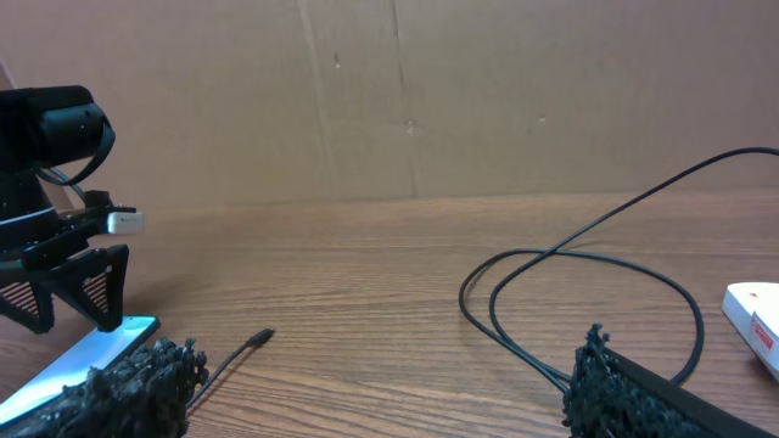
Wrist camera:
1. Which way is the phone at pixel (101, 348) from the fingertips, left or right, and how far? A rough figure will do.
Left by 0.30 meters.
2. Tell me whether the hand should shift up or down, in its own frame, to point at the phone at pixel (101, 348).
Down.
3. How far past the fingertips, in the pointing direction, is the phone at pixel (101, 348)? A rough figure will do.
0.24 meters.
